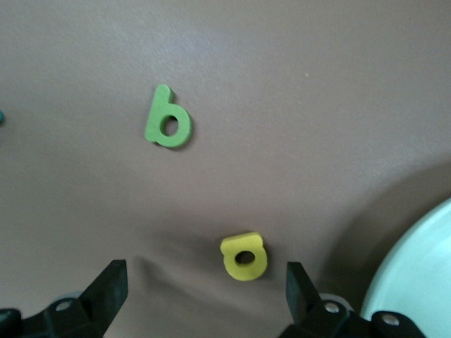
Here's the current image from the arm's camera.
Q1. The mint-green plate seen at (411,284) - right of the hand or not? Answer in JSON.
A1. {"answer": true}

